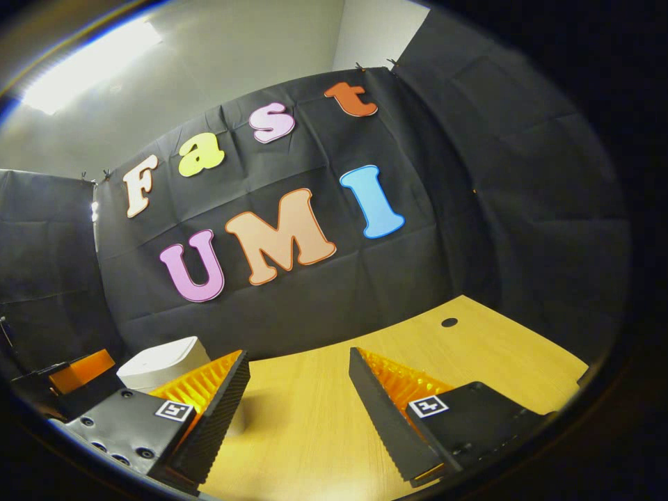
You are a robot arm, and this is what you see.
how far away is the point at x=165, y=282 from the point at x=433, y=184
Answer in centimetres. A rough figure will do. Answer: About 118 cm.
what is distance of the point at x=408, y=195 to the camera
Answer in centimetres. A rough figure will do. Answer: About 79 cm.
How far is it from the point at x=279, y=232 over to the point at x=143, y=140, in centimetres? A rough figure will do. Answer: About 103 cm.
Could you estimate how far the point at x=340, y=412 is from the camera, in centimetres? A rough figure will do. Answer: About 38 cm.
